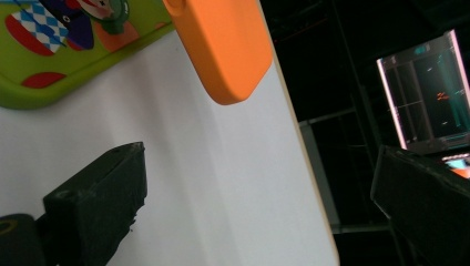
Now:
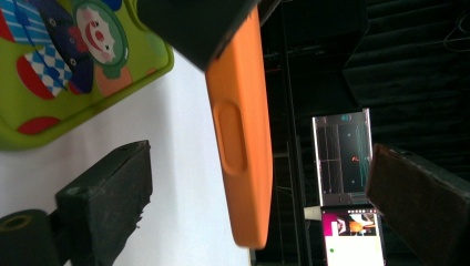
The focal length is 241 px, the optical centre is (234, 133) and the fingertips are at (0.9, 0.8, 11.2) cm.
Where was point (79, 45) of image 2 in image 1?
[69, 3]
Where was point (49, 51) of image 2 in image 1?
[37, 9]
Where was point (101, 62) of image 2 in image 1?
[98, 18]
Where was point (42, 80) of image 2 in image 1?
[37, 37]
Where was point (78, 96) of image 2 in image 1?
[80, 52]
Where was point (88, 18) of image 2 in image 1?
out of view
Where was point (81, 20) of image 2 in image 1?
out of view
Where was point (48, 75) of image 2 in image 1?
[42, 33]
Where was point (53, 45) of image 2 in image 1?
[41, 4]
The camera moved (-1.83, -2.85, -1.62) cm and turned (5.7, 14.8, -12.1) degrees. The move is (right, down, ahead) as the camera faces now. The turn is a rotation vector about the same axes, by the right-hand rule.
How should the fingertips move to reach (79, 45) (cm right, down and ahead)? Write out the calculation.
Match in image 1: (69, 3)
Lens distortion: small
With the camera's turn undone = (69, 3) rotated by (-5.7, -14.8, 12.1) degrees = (9, -36)
Shift in y = -36 - 45 = -81 px
Pixels from centre = -36 - 133 = -169 px
Depth = (focal length * move down - pixels from centre * move ahead) / shift = (241 * (-2.85) - (-169) * (-1.62)) / (-81) = (-686.85 - 273.78) / (-81) = -960.63 / (-81) = 11.9 cm
Right of the camera = (x - centre x) * depth / focal length = (79 - 234) * 11.9 / 241 = -7.7 cm
Down from the camera = (y - centre y) * depth / focal length = (45 - 133) * 11.9 / 241 = -4.3 cm
Offset = (right, down, depth) - fingertips = (-7.7, -4.3, 11.9) - (0.9, 0.8, 11.2) = (-8.6, -5.1, 0.7) cm
If I closed now, would that point be between the fingertips? no
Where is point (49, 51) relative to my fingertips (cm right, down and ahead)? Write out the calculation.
Match in image 1: (37, 9)
Lens distortion: small
With the camera's turn undone = (37, 9) rotated by (-5.7, -14.8, 12.1) degrees = (-39, -45)
Shift in y = -45 - 51 = -96 px
Pixels from centre = -45 - 133 = -178 px
Depth = (focal length * move down - pixels from centre * move ahead) / shift = (241 * (-2.85) - (-178) * (-1.62)) / (-96) = (-686.85 - 288.36) / (-96) = -975.21 / (-96) = 10.2 cm
Right of the camera = (x - centre x) * depth / focal length = (49 - 234) * 10.2 / 241 = -7.8 cm
Down from the camera = (y - centre y) * depth / focal length = (51 - 133) * 10.2 / 241 = -3.5 cm
Offset = (right, down, depth) - fingertips = (-7.8, -3.5, 10.2) - (0.9, 0.8, 11.2) = (-8.7, -4.3, -1.0) cm
If I closed now, would that point be between the fingertips? no
